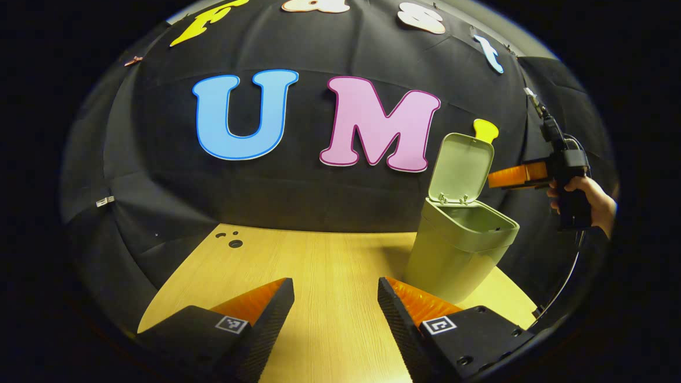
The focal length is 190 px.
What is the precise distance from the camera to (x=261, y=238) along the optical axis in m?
0.617

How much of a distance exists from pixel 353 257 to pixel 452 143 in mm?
478

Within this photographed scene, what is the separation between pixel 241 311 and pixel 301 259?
493 mm

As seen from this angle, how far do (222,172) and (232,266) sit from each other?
338 mm

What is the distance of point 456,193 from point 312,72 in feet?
1.751

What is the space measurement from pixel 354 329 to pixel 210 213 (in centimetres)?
66.3

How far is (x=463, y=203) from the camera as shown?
428 mm

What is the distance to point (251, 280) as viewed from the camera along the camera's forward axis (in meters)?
0.413

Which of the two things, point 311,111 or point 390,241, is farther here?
point 390,241

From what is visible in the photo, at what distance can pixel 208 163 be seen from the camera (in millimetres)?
487

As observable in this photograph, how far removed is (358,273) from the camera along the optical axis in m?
0.495

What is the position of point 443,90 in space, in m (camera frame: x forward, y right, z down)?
(0.434, 0.323, -0.359)

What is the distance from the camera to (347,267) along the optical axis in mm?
522

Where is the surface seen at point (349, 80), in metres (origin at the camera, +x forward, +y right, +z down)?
(0.426, 0.027, -0.346)

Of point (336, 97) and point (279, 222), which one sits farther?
point (279, 222)

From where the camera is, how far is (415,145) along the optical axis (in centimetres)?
50.7

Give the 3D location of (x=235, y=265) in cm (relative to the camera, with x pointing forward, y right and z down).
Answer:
(45.6, -31.4, 25.1)

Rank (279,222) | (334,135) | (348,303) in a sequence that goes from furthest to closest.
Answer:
(279,222) → (334,135) → (348,303)

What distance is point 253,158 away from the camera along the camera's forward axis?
1.650ft

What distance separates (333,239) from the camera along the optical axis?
26.06 inches

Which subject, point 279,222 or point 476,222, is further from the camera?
point 279,222

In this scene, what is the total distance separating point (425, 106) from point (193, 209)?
90.8 cm

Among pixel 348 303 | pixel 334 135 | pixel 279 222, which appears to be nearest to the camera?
pixel 348 303
